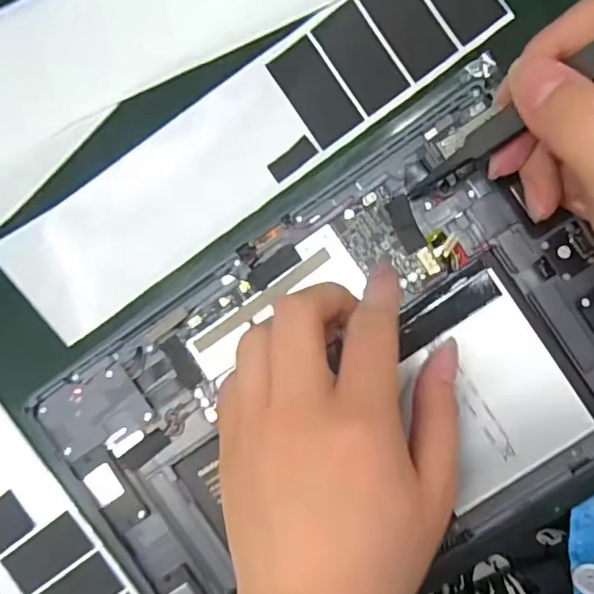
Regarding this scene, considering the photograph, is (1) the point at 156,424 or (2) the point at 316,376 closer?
(2) the point at 316,376

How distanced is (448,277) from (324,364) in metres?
0.081

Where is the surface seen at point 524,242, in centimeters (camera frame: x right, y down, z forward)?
(10.0, -2.3, 22.7)

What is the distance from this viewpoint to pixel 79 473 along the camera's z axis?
0.250 metres

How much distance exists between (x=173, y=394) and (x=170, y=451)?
27 millimetres

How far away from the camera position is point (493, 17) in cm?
25.9

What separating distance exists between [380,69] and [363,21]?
0.023m

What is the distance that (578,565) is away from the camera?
244 mm

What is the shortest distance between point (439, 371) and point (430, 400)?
1.2cm

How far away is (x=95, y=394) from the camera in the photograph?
0.250 metres

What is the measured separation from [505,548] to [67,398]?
0.260 m

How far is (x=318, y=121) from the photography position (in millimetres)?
270

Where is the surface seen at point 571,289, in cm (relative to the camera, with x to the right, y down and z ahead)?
(11.9, -0.3, 22.1)

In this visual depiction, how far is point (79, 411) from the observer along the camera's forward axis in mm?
250

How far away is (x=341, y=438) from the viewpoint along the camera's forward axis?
0.540ft

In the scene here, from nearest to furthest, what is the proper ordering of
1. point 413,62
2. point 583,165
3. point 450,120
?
point 583,165 < point 450,120 < point 413,62

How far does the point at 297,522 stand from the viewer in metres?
0.167

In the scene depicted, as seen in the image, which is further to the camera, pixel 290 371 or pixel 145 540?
pixel 145 540

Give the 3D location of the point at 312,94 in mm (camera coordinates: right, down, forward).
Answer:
(9, -96, 271)

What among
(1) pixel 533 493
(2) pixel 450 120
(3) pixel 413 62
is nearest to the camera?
(1) pixel 533 493

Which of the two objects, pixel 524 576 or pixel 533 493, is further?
pixel 524 576

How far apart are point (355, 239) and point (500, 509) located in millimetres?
136

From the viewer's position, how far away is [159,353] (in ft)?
0.814
